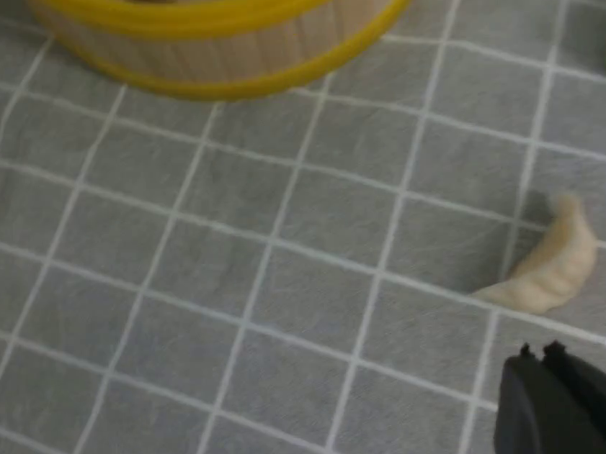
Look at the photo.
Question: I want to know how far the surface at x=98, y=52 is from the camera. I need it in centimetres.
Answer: 30.9 centimetres

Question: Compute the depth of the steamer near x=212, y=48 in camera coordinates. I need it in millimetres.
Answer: 283 millimetres

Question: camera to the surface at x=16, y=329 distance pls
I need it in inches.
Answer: 11.5 inches

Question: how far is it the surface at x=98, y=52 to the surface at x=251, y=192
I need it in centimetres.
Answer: 9.9 centimetres

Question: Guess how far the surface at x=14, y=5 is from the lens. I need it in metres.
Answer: 0.353 metres

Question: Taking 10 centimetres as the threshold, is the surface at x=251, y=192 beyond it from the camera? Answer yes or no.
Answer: yes

